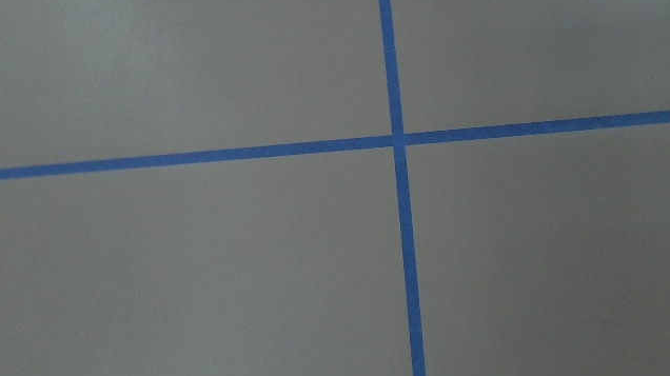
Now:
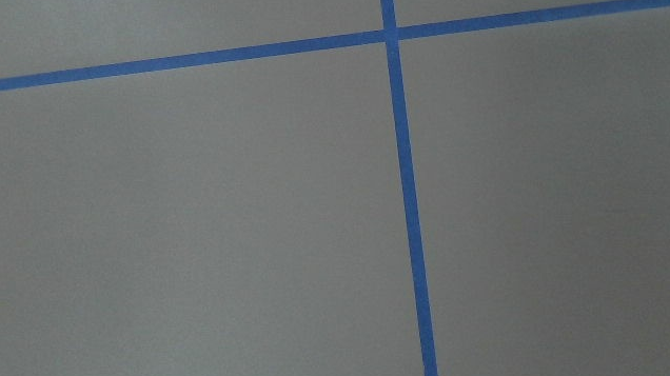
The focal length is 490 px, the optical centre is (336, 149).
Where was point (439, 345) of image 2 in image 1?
out of view
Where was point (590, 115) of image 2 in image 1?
[589, 225]
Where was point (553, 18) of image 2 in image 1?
[554, 130]
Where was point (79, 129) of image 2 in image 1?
[101, 217]
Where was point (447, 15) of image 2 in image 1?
[452, 123]
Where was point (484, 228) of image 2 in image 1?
[484, 332]
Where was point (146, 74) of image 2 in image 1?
[167, 168]
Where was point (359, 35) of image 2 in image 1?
[368, 139]
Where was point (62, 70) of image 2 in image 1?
[89, 160]
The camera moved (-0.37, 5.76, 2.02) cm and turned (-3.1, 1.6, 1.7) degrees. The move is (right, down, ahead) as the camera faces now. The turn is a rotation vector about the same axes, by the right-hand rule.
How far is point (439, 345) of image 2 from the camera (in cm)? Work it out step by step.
In image 1: out of view, so can't triangulate
Depth by eye ≈ 36.3 cm
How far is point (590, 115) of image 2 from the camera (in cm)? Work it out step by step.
In image 1: (589, 225)
Lens distortion: small
Without the rotation = (589, 225) rotated by (3.1, -1.6, -1.7) degrees = (572, 190)
Parallax in y = 190 − 115 = 75 px
Pixels from centre = 190 − 149 = 41 px
Depth = (focal length × move down − pixels from centre × move ahead) / parallax = (490 × 5.76 − 41 × 2.02) / 75 = (2822.4 − 82.82) / 75 = 2739.58 / 75 = 36.5 cm
